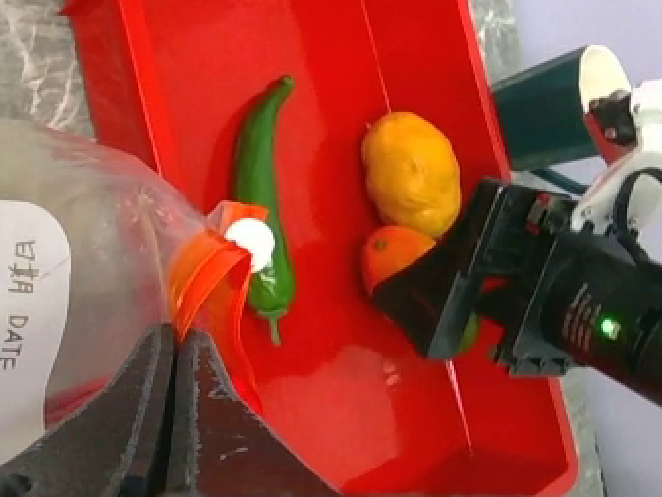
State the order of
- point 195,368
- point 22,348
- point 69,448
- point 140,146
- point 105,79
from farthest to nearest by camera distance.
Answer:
1. point 105,79
2. point 140,146
3. point 22,348
4. point 195,368
5. point 69,448

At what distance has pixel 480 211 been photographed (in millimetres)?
400

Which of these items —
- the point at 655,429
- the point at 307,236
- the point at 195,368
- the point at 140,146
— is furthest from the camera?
the point at 655,429

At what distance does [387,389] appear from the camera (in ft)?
1.801

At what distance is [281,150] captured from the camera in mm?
508

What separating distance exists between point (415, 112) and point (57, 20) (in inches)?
10.80

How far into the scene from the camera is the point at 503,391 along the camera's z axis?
578 millimetres

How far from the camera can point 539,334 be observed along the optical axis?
0.422 metres

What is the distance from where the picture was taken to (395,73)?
23.03 inches

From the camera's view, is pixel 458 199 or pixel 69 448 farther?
pixel 458 199

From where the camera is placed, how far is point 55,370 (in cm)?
19.7

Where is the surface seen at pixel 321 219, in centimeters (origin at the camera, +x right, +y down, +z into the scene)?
(-0.8, -2.0, 52.6)

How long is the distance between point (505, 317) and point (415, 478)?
18.1cm

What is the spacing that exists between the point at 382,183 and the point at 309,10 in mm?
134

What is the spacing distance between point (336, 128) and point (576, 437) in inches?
15.45

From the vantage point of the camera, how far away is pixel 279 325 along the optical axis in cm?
48.5

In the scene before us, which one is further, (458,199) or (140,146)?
(458,199)

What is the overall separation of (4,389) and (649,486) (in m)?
0.728

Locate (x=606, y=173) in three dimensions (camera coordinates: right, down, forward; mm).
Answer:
(135, -37, 408)

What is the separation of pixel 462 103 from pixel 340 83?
8.6 cm

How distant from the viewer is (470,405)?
0.596 meters

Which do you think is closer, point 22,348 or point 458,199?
point 22,348

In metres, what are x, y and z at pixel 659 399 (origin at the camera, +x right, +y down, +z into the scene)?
(0.148, 0.069, 0.375)
